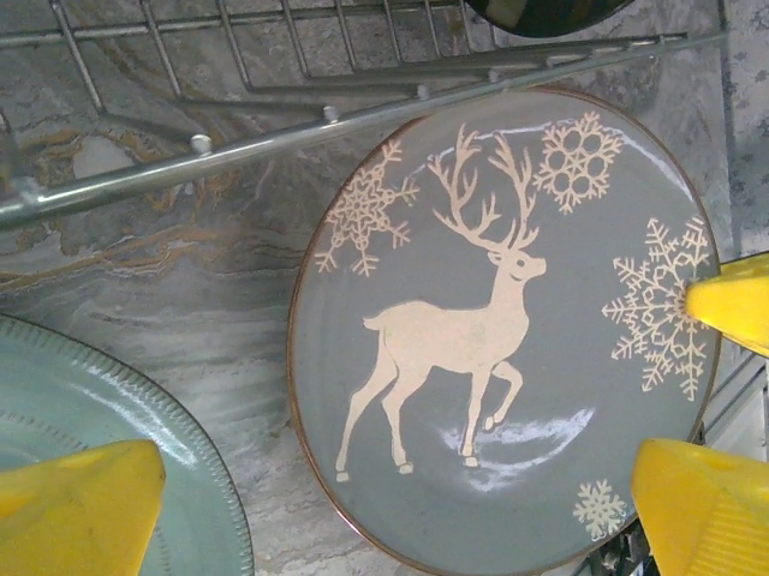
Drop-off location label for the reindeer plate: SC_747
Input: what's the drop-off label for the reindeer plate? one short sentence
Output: The reindeer plate's drop-off label is SC_747.
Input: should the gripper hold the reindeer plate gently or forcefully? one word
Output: Gently
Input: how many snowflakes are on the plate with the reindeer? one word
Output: Four
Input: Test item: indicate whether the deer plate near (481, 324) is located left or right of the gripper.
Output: right
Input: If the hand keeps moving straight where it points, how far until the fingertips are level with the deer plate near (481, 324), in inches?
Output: 4.4 in
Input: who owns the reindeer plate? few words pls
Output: Can't tell from the photo
